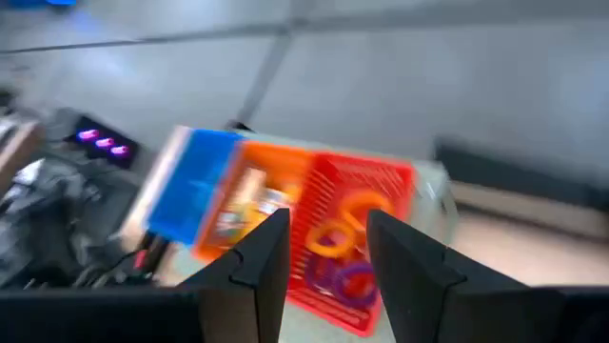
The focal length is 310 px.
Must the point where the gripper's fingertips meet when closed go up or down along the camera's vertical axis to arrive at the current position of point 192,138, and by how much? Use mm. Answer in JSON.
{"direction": "up", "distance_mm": 64}

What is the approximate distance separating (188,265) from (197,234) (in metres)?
0.27

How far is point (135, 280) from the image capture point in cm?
63.2

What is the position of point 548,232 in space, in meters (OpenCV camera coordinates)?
(0.294, 0.075, 0.366)

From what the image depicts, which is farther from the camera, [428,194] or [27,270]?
[27,270]

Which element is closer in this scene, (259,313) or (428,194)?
(259,313)

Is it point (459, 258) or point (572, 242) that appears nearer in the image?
point (459, 258)

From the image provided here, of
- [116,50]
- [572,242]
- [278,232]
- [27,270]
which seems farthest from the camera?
[116,50]

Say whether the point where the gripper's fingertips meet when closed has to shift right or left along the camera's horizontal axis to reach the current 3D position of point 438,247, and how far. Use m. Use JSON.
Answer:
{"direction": "right", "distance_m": 0.022}

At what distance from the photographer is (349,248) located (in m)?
0.32

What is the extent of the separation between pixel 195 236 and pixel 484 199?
15.01 inches

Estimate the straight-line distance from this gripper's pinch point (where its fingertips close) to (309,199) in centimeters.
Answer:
21.5

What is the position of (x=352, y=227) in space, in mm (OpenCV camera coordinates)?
(52, 59, 322)

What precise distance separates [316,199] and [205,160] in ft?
0.63

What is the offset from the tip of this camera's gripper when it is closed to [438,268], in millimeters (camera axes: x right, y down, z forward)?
(18, 2, -44)

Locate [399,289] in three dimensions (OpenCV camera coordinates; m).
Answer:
(0.025, 0.031, 0.081)

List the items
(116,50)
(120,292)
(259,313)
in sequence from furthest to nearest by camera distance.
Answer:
(116,50), (259,313), (120,292)

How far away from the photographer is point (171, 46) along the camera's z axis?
2379 mm

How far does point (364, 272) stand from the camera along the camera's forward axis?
30.4cm

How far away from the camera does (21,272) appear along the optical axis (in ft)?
1.60

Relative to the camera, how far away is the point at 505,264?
37.5cm

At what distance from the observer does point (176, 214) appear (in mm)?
417

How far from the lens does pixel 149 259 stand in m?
0.66

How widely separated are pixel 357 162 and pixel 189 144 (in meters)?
0.25

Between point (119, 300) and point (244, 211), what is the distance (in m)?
0.33

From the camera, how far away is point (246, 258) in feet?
0.23

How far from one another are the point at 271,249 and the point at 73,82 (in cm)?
386.6
